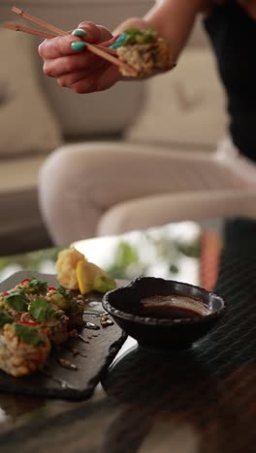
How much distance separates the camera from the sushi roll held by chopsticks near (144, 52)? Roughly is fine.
Maybe 1.11 meters.
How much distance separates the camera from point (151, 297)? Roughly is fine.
Maybe 1.19 meters.
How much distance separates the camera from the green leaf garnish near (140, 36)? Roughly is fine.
Maybe 1.11 meters.
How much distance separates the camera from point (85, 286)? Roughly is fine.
Maybe 1.28 meters.
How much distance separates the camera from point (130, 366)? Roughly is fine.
Maybe 1.11 meters.
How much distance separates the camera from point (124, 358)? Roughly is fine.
Maybe 1.13 meters.
